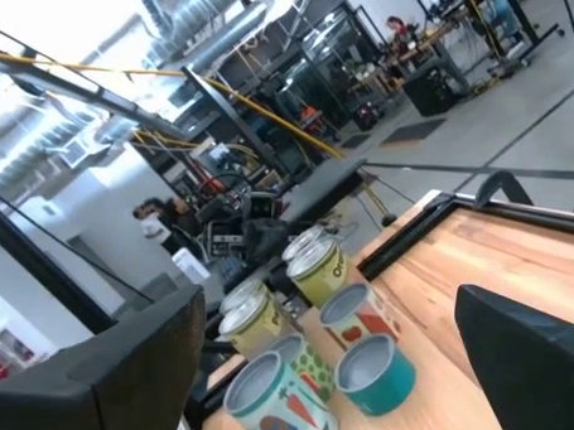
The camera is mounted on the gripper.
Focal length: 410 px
the short blue-grey-topped can at (375,372) camera depth: 35 centimeters
estimated width of the short blue-grey-topped can at (375,372): 7 centimeters
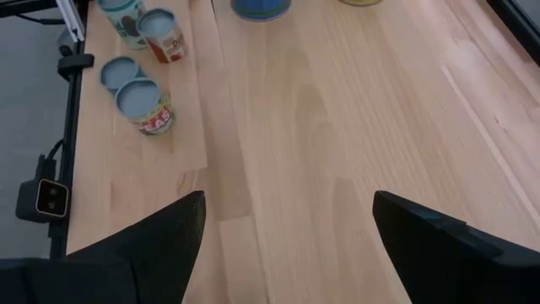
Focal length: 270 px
the small can at (143,104) camera depth: 37 centimeters
estimated width of the small can at (143,104): 6 centimeters
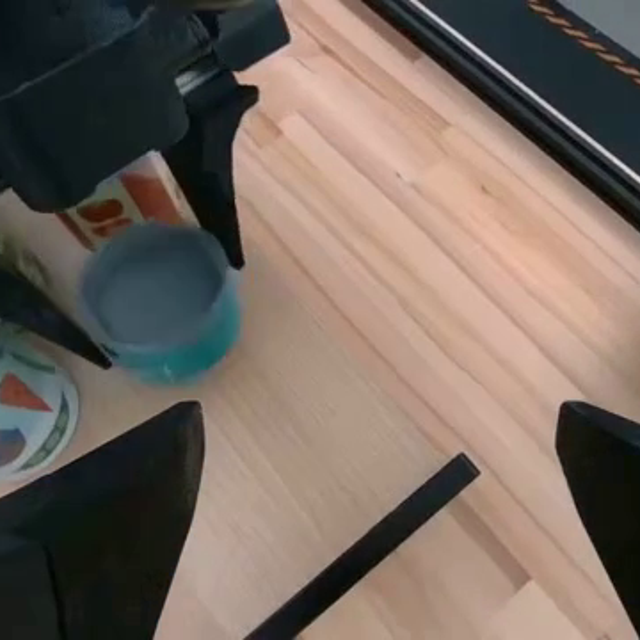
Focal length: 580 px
the short blue-grey-topped can at (159,303) camera depth: 26 centimeters
